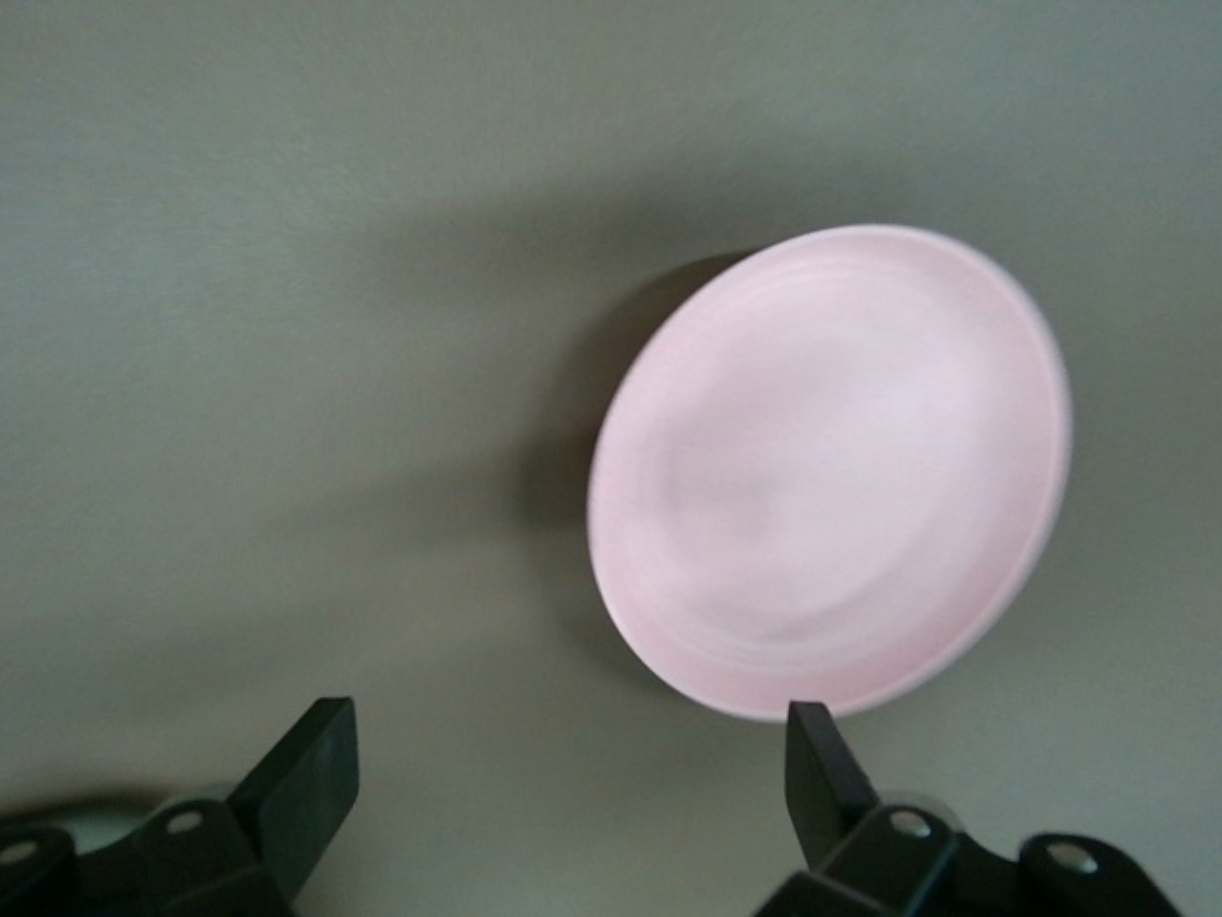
The estimated depth of the pink plate at [833, 453] from the camera is 30.2cm.
The physical width of the pink plate at [833, 453] comes out to 19.8cm.
